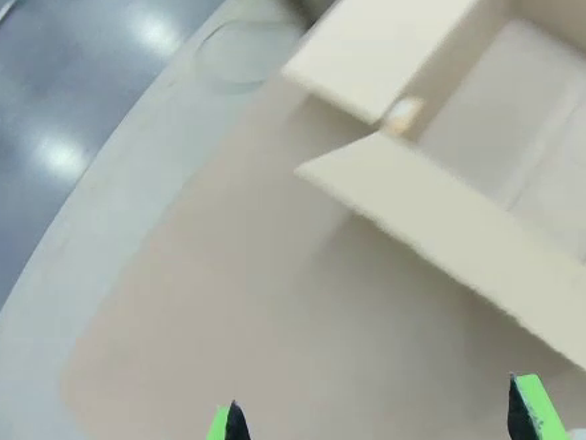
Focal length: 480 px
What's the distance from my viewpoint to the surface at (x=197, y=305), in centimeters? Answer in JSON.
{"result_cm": 52.7}
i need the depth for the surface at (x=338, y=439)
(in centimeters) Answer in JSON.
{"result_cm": 44.5}
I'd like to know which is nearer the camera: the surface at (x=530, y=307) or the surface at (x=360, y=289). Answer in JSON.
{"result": "surface at (x=530, y=307)"}
